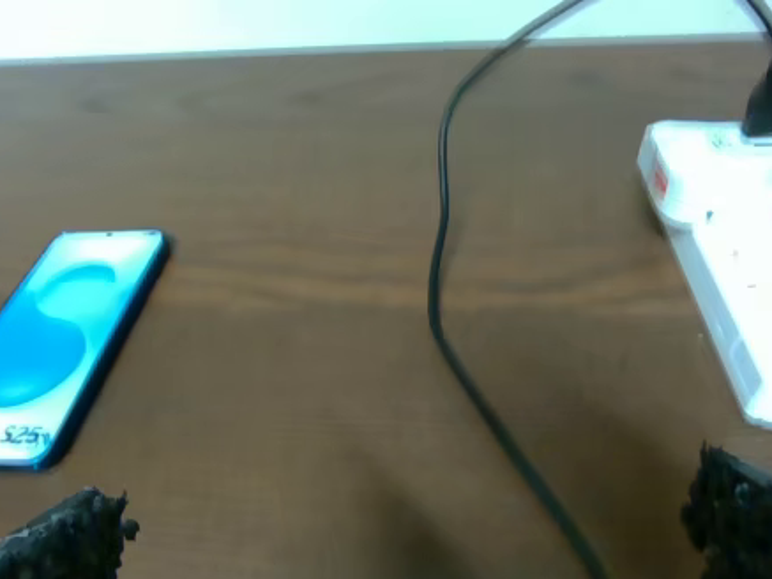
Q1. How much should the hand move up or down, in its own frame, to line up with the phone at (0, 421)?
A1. 3.1 inches down

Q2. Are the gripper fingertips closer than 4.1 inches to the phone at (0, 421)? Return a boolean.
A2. false

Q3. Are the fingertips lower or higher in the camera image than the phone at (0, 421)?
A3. lower

